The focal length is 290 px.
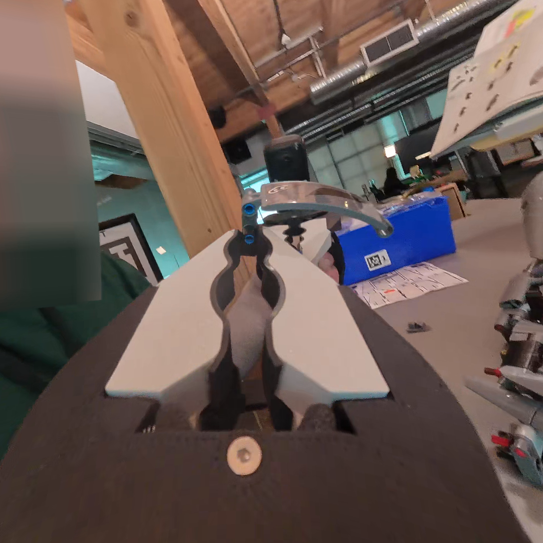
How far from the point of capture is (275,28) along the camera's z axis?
371.1cm

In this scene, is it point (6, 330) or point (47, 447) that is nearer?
point (47, 447)

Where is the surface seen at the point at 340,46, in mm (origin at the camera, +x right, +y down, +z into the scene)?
(1085, -3658, 4551)

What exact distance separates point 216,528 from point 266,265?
74mm

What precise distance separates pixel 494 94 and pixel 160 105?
0.732 meters

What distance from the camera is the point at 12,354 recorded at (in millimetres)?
248

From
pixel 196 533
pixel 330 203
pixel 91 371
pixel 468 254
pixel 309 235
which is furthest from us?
pixel 468 254

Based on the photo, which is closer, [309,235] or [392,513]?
[392,513]

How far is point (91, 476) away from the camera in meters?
0.046

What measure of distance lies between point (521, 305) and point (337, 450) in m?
0.267

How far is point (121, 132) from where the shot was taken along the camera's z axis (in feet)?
9.091

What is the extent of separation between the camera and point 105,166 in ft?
11.247

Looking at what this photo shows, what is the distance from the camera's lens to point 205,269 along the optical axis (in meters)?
0.100

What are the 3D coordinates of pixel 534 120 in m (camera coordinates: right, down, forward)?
(0.361, -0.212, 0.422)

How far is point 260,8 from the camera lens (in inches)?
127.72

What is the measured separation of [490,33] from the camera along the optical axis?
0.580 metres

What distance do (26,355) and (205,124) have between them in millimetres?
776

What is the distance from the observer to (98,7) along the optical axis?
70.2 centimetres

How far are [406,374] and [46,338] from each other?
1.087 ft

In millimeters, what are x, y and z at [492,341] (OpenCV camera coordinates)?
(196, 61, 280)

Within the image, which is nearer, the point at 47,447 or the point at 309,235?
the point at 47,447

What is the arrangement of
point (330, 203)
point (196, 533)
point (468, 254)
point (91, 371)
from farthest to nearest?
point (468, 254) > point (330, 203) > point (91, 371) > point (196, 533)

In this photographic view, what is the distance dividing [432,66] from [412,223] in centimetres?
606.8
